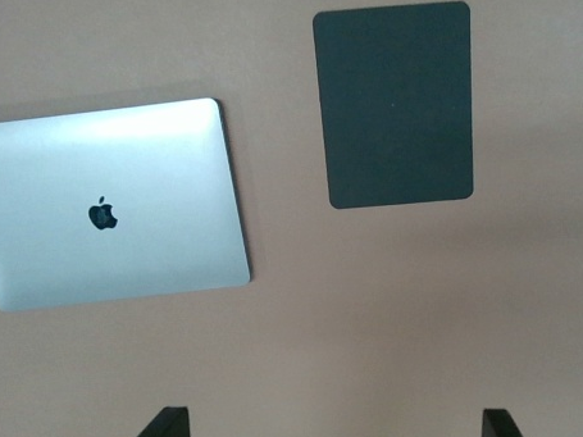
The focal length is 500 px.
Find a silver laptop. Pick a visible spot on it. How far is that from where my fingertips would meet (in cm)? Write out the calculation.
Where the fingertips would meet: pixel (335, 434), depth ~ 16.4 cm
Silver laptop: pixel (104, 205), depth ~ 55.2 cm
Ahead = object depth - fingertip depth = 55.2 - 16.4 = 38.8 cm
Right of the fingertips ~ -28.3 cm
Down from the fingertips ~ -10.8 cm
Distance = sqrt(ahead**2 + right**2 + down**2) = sqrt(38.8**2 + (-28.3)**2 + (-10.8)**2) = 49.2 cm
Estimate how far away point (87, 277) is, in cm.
57.6
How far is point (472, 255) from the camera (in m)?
0.595
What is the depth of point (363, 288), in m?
0.602
